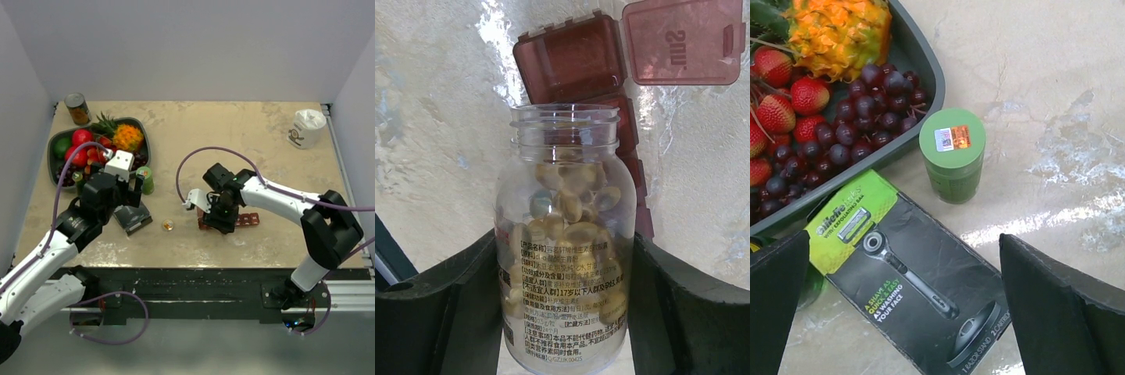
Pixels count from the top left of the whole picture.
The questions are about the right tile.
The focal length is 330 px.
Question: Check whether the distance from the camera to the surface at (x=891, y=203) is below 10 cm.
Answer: No

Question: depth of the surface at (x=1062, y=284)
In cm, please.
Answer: 8.9 cm

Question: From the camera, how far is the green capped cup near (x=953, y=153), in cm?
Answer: 23.7 cm

